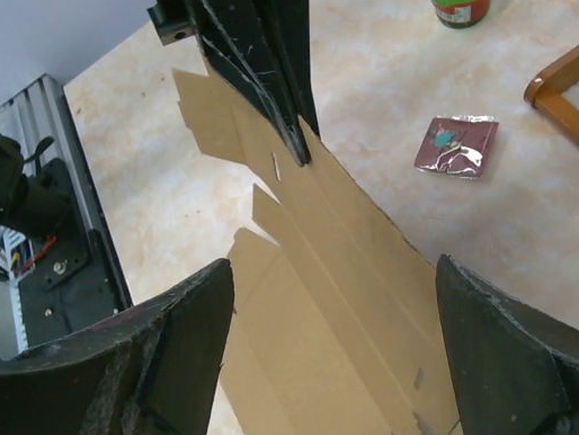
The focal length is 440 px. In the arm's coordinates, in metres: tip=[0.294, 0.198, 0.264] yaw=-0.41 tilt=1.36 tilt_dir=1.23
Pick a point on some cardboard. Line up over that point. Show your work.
Cardboard: at (336, 357)
Spot straight below the gripper: (425, 367)
Gap right in the image ≈ -0.076 m
Gap up in the image ≈ 0.011 m
Image right, in the arm's axes = (cos(yaw), sin(yaw)) = (cos(-0.41), sin(-0.41)) = (0.917, -0.399)
Image up, in the arm's axes = (-sin(yaw), cos(yaw)) = (0.399, 0.917)
Move = gap right × image right + gap up × image up = -0.076 × (0.917, -0.399) + 0.011 × (0.399, 0.917) = (-0.065, 0.040) m
New position = tip + move = (0.294, 0.198) + (-0.065, 0.040) = (0.229, 0.238) m
Distance to move = √((-0.065)² + 0.040²) = 0.076 m
Lined up already (within 0.02 m)? 0.076 ≥ 0.02, so no
